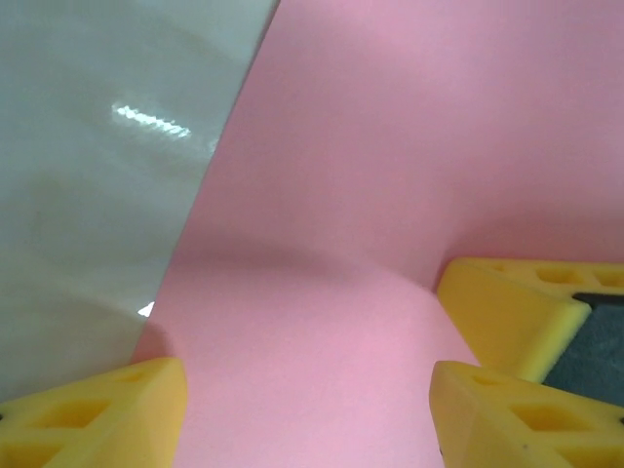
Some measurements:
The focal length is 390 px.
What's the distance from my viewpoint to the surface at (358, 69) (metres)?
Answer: 0.093 metres
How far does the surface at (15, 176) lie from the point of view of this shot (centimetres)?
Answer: 7.0 centimetres
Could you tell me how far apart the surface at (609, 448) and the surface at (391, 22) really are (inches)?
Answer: 3.7 inches
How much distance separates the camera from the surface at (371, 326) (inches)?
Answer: 4.7 inches
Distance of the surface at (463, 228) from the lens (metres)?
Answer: 0.120 metres
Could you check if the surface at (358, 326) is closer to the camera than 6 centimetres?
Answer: no
